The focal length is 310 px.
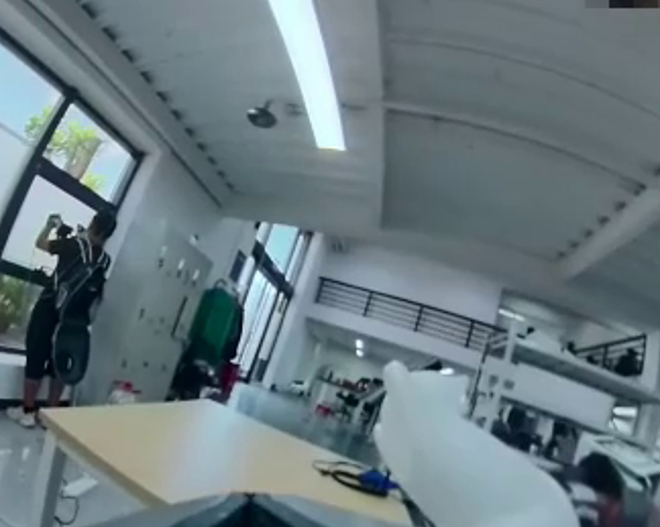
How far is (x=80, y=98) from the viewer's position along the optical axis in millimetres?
1921

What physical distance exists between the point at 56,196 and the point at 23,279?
73.9 centimetres

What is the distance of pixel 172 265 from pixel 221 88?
1517 mm

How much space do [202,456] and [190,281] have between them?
229.5 cm

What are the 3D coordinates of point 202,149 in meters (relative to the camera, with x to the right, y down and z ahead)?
(-1.269, -1.261, 3.056)

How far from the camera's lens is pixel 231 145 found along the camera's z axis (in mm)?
2921

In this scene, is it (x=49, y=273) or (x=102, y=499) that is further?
(x=49, y=273)

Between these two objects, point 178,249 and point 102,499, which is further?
point 178,249

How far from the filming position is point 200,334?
3428 mm

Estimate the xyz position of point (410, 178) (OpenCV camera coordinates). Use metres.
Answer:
(0.701, -0.743, 2.762)

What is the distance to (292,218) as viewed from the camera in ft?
11.639

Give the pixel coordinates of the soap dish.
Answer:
(467, 479)

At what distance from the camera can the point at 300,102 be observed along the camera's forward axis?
2.278 metres

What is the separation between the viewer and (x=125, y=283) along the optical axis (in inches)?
84.78

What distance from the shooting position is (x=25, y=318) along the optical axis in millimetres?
1670

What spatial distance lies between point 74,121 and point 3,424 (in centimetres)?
246.6

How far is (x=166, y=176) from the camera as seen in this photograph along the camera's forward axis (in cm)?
275.7

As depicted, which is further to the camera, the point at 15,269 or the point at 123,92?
the point at 123,92
